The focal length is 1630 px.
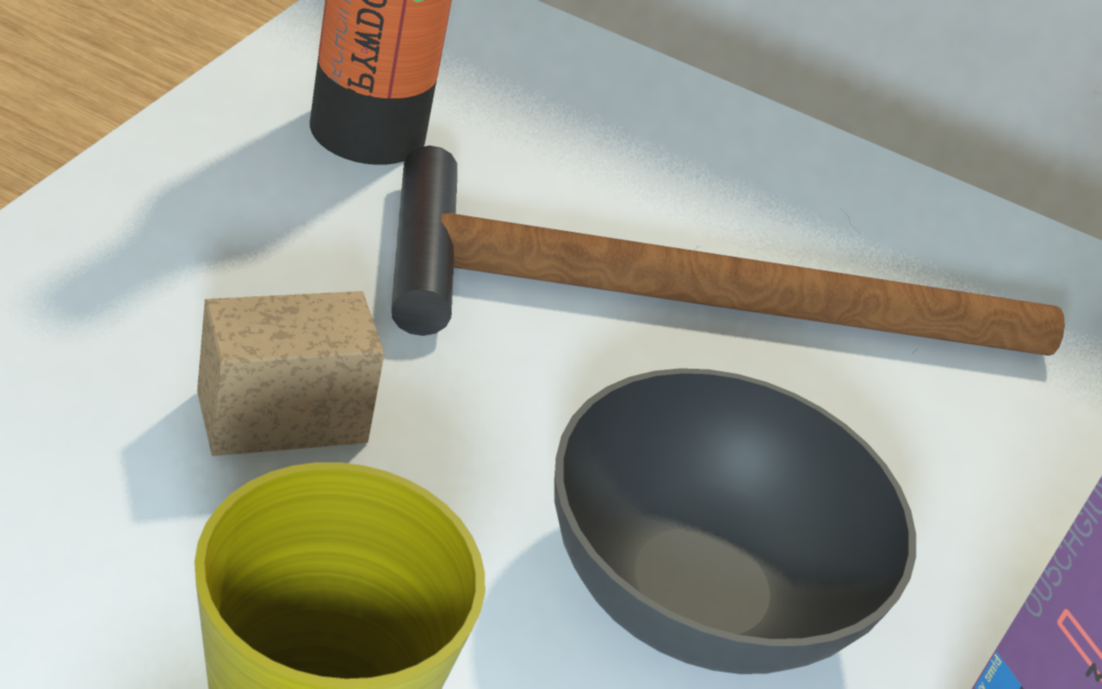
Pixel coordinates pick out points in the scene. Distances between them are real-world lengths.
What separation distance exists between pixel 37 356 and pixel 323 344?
128 mm

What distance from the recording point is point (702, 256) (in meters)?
0.771

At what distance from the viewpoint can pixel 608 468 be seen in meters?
0.656

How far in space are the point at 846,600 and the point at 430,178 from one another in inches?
11.18

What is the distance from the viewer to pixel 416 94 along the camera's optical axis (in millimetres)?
797

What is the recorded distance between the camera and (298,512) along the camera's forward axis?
1.732 ft

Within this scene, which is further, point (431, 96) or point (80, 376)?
point (431, 96)

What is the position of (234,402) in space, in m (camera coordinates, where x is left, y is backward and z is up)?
(0.122, -0.630, -0.022)

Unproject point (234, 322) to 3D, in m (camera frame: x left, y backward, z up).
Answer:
(0.123, -0.632, 0.009)

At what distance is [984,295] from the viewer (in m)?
0.796

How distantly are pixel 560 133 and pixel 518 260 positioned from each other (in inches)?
5.49

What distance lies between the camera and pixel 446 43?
915mm

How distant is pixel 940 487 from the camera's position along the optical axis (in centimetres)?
72.2

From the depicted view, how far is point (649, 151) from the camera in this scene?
87.6cm

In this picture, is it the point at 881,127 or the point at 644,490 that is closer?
the point at 644,490

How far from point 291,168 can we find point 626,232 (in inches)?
6.64

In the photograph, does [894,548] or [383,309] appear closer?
[894,548]
